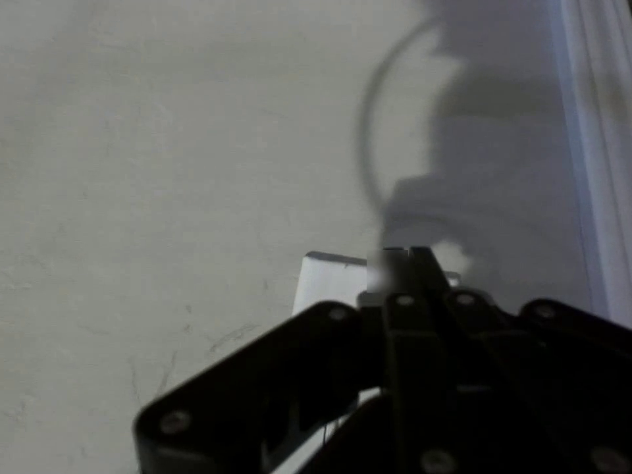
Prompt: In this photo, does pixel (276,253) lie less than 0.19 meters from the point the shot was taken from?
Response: nope

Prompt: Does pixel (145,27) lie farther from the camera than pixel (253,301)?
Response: yep

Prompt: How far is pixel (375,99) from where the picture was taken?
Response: 0.304 meters

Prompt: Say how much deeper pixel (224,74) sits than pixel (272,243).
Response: 0.056 meters

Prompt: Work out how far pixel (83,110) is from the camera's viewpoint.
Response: 0.297 meters

